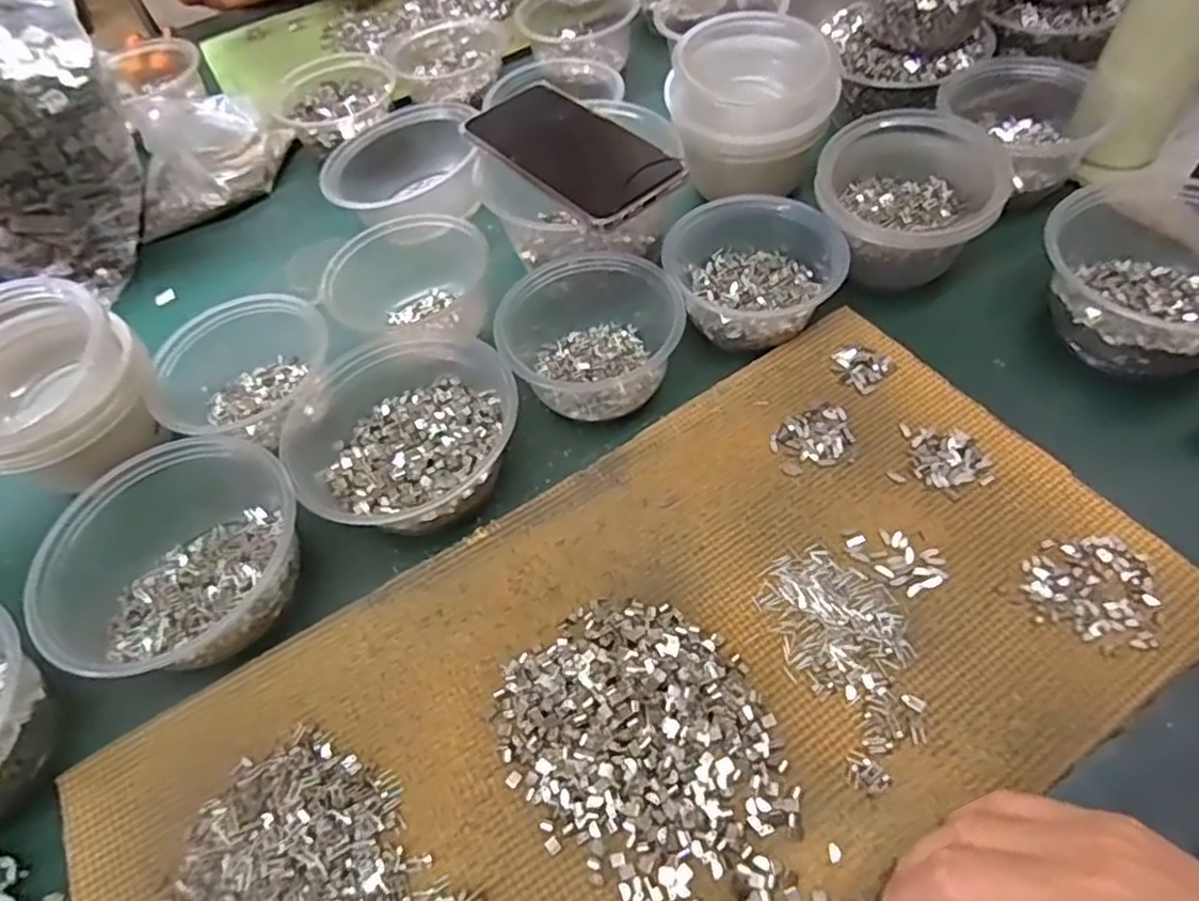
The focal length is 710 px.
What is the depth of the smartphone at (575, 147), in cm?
48.2
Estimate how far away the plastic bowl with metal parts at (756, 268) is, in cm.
48.0
